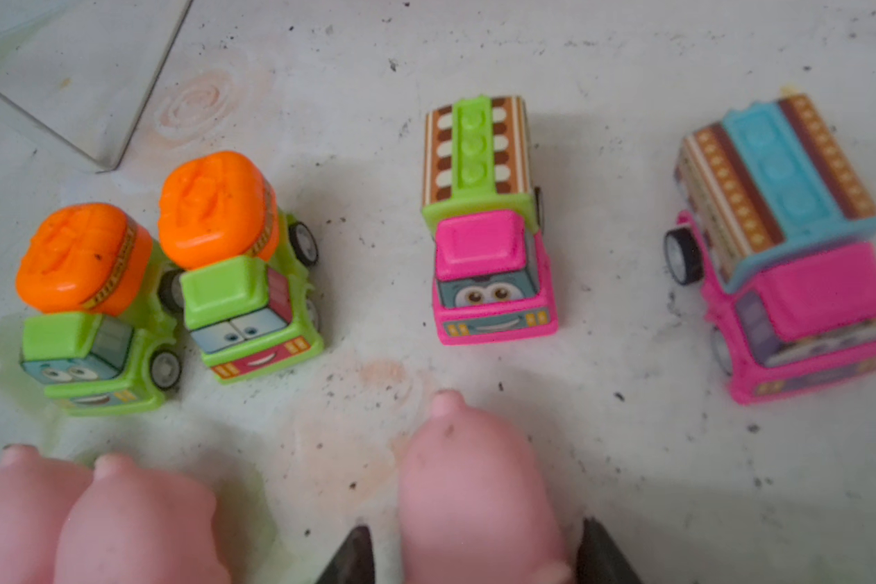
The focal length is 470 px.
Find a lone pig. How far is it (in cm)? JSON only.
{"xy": [470, 470], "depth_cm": 8.6}
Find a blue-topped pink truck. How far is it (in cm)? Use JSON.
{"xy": [788, 262], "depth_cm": 8.2}
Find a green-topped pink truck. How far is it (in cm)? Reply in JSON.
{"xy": [488, 246], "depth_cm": 9.8}
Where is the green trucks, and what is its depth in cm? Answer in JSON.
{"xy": [246, 276], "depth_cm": 11.1}
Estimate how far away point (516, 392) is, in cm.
11.5
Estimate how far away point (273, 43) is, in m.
0.195
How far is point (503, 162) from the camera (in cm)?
10.2
